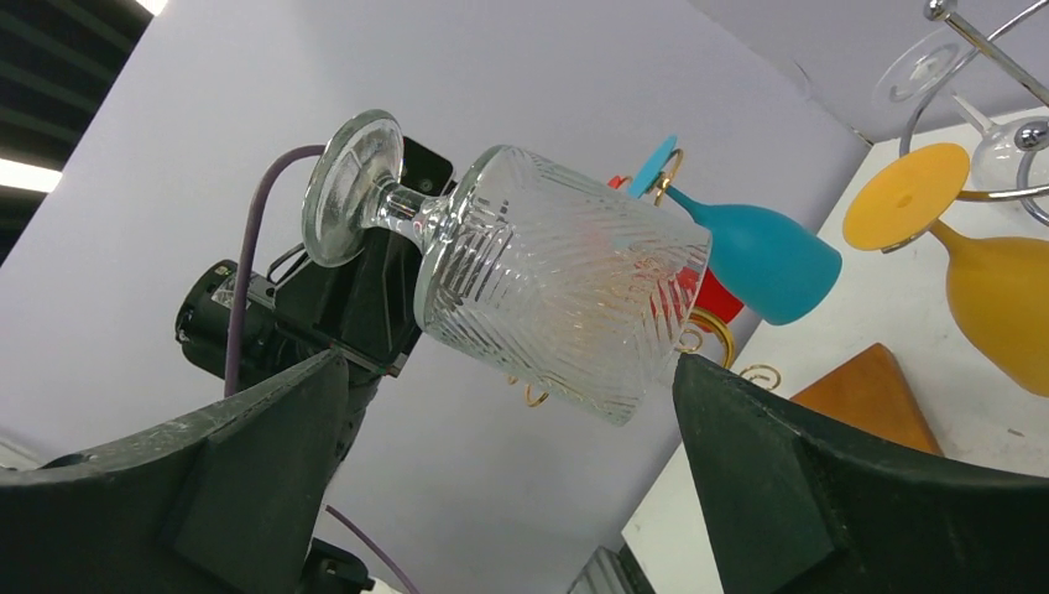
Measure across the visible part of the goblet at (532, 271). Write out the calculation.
Real size ≈ 11.8 cm
Edges: (313, 173), (679, 337)
Size in the image = √((679 − 313)² + (337 − 173)²) = 401 px
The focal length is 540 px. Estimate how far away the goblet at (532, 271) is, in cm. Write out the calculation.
Distance = focal length × real size / size in the image = 540 × 11.8 / 401 = 15.9 cm
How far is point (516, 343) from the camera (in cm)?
15.4
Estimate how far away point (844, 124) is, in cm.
81.4
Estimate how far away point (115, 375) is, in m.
0.722
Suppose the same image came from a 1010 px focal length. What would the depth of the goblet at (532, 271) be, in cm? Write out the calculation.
Distance = focal length × real size / size in the image = 1010 × 11.8 / 401 = 29.7 cm
